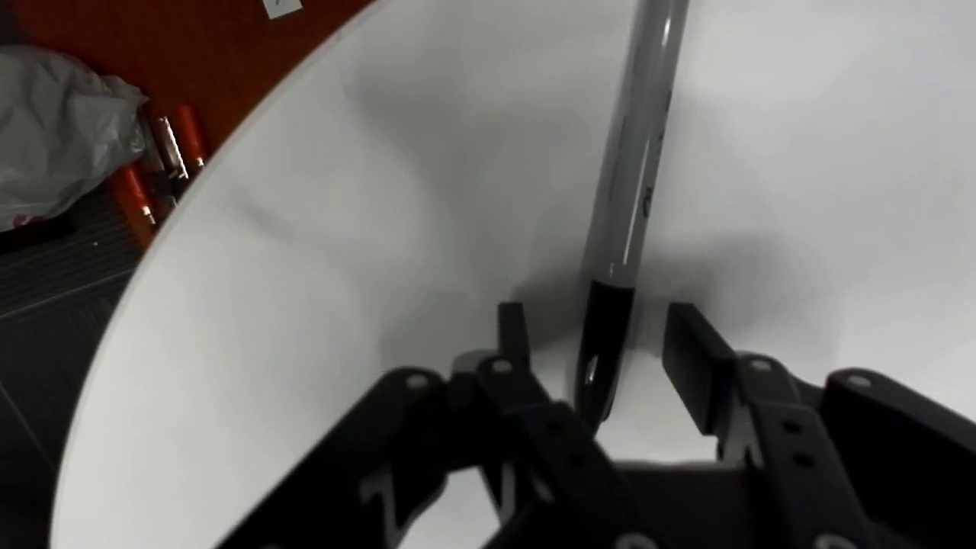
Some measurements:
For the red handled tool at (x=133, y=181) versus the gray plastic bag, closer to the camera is the gray plastic bag.
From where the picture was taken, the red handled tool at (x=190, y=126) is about 819 mm away.
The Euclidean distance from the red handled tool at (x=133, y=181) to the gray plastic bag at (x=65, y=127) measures 127 mm.
